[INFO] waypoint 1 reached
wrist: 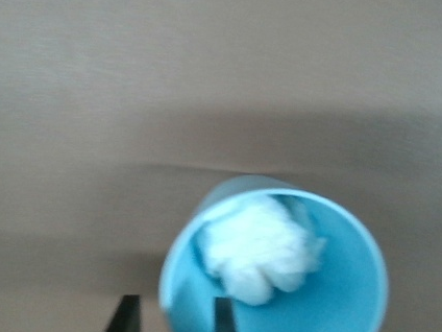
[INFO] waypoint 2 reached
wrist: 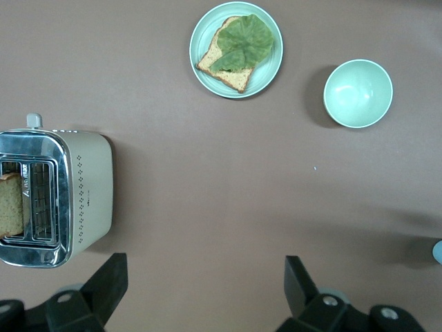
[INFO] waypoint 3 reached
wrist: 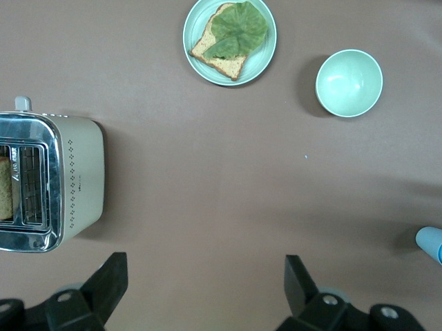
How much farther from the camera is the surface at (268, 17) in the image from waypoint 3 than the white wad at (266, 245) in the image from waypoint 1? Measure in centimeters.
38.4
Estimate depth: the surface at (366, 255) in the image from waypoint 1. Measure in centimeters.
15.2
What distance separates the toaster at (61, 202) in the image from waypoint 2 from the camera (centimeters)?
46.4
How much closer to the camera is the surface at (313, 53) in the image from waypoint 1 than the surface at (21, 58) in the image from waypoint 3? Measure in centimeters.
39.9
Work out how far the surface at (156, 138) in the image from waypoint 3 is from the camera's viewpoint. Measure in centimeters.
62.0
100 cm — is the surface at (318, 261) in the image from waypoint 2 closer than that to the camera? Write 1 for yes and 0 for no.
1
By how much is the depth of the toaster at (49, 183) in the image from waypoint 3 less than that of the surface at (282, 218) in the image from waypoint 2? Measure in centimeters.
16.4
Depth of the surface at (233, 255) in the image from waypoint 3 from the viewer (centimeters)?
65.3
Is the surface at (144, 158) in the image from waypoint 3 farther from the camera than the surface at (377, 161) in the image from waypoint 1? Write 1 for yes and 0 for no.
1
